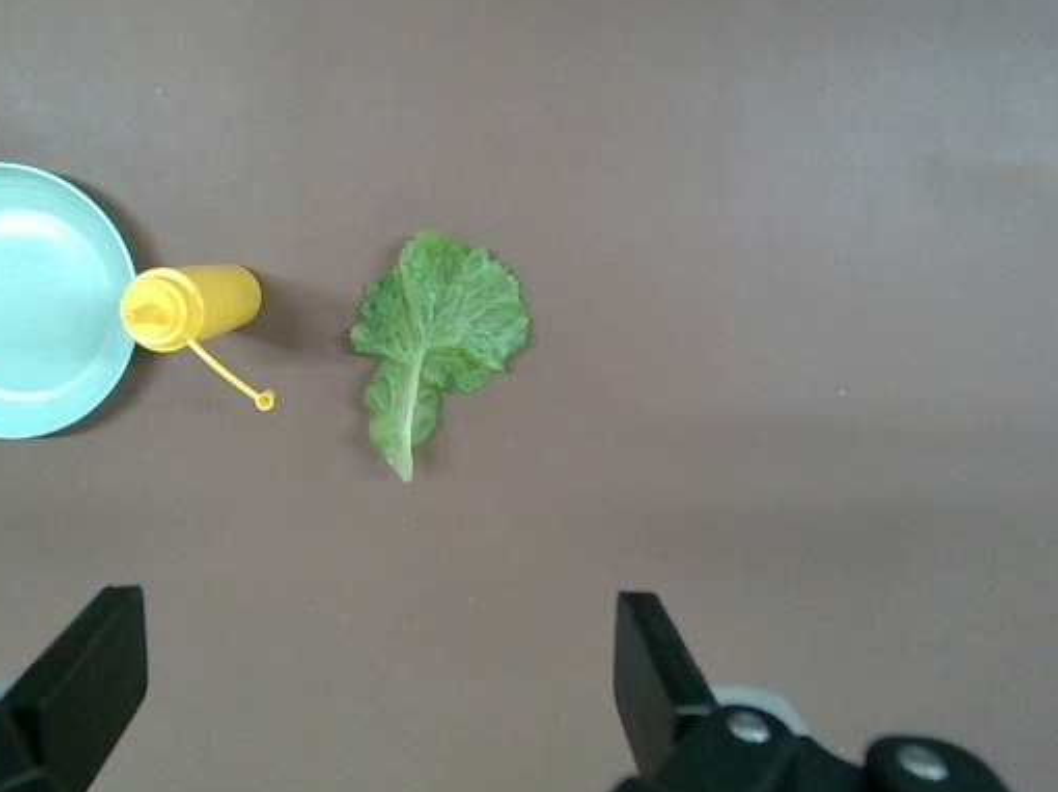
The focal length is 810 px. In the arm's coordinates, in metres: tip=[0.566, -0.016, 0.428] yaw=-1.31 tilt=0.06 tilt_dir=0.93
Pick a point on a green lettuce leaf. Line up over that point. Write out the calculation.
Green lettuce leaf: pixel (442, 320)
Spot straight below the gripper: (440, 360)
Offset right in the picture ~ 0.003 m
Offset up in the picture ~ 0.029 m
Picture right, in the arm's axes = (cos(yaw), sin(yaw)) = (cos(-1.31), sin(-1.31)) = (0.258, -0.966)
Picture up, in the arm's axes = (-sin(yaw), cos(yaw)) = (0.966, 0.258)
Move = offset right * picture right + offset up * picture up = 0.003 * (0.258, -0.966) + 0.029 * (0.966, 0.258) = (0.029, 0.005) m
New position = tip + move = (0.566, -0.016) + (0.029, 0.005) = (0.595, -0.011) m
Distance to move = sqrt(0.029**2 + 0.005**2) = 0.029 m
Lined up to begin with (within 0.02 m)? 0.029 >= 0.02, so no
